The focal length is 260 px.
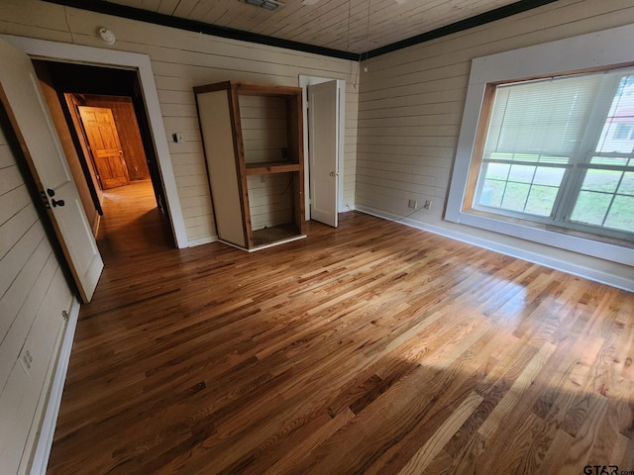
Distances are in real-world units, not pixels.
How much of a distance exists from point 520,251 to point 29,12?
520 centimetres

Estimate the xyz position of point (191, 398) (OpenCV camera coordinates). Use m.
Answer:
(-0.70, 0.90, 1.47)

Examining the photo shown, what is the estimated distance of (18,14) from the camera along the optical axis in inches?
84.3

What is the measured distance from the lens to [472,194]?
11.3 ft

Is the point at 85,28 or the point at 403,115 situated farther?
the point at 403,115

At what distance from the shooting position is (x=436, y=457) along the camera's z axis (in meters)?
1.20

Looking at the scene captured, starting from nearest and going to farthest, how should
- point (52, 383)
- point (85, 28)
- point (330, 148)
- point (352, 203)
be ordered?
point (52, 383)
point (85, 28)
point (330, 148)
point (352, 203)

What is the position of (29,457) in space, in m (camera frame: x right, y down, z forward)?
(-1.22, 0.93, 1.11)

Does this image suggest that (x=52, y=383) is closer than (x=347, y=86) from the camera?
Yes

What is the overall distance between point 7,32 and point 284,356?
3386mm

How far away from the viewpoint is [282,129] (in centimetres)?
378

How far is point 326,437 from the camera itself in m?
1.28

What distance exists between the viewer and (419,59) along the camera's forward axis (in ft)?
11.4

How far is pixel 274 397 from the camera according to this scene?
1.47 metres

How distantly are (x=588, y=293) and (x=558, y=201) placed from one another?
100 cm

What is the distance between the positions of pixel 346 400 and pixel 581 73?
3.45 metres

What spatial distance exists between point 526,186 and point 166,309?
12.9 ft

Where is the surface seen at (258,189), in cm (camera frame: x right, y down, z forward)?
(-85, -70, 382)

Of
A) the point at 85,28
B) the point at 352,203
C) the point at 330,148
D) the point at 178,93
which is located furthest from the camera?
the point at 352,203

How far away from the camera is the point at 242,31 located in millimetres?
3113

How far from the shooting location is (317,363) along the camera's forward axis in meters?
1.69

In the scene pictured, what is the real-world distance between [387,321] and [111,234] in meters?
4.12
